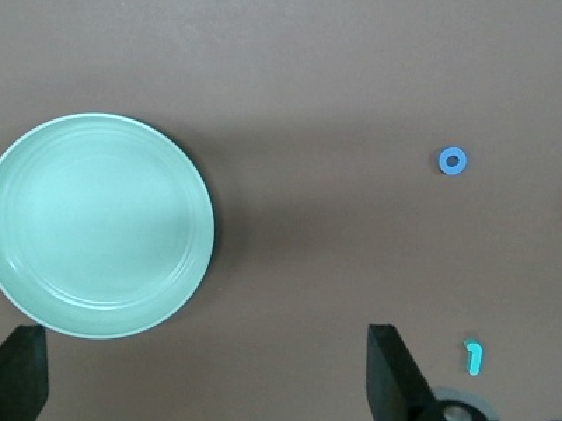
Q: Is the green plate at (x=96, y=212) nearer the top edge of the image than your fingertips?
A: yes
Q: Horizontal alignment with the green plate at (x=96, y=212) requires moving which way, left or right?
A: left
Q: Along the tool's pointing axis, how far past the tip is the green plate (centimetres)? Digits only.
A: 31.4
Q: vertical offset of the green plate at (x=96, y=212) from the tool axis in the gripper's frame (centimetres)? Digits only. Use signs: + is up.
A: -3.8
